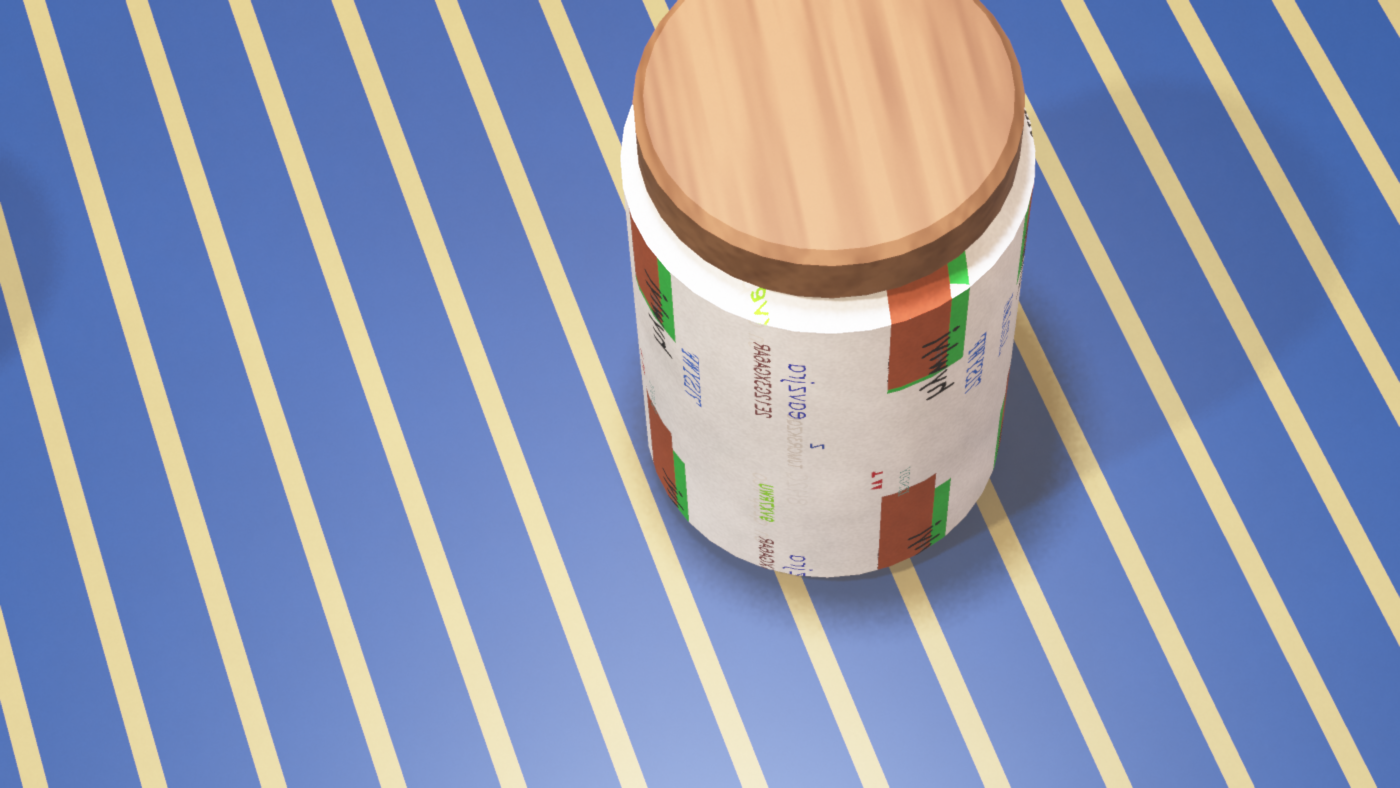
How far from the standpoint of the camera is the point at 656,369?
0.571m

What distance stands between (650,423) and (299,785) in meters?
0.104

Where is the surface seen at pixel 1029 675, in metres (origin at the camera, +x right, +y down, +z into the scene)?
(0.069, 0.059, 0.602)

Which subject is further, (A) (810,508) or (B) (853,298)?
(A) (810,508)

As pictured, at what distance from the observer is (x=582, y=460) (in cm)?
63.0

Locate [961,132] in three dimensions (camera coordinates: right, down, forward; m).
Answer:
(0.047, -0.047, 0.515)

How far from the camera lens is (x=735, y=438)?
1.849 feet

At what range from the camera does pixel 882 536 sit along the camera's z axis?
1.952ft

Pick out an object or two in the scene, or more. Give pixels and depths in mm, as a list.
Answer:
- jar [826, 269]: 506 mm

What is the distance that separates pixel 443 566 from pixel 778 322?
0.131 meters

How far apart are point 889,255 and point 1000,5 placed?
0.197 metres

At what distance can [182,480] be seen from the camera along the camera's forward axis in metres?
0.630

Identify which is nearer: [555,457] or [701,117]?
[701,117]

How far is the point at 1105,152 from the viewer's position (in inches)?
26.17

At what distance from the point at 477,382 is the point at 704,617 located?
77 millimetres

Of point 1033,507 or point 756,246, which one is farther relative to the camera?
point 1033,507

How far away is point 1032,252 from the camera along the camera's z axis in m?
0.652

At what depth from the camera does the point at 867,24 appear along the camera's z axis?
0.527 m
